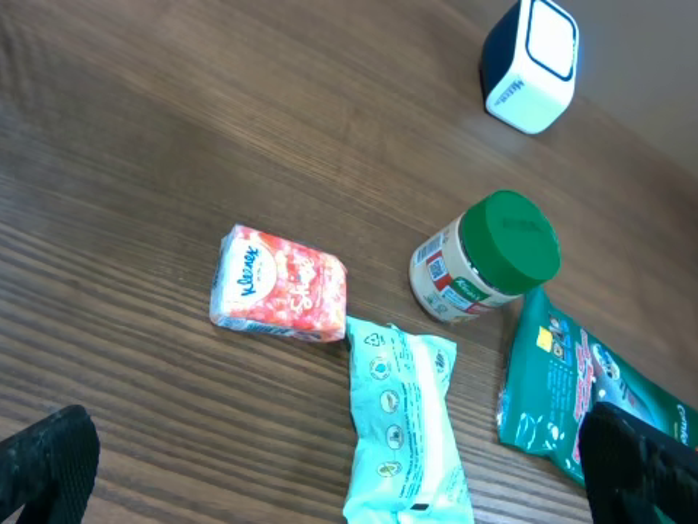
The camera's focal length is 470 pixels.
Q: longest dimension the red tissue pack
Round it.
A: 7 cm
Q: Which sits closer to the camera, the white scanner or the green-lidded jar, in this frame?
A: the green-lidded jar
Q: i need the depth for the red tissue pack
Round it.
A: 26 cm
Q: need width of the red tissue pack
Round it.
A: 5 cm
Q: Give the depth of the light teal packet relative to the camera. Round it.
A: 25 cm
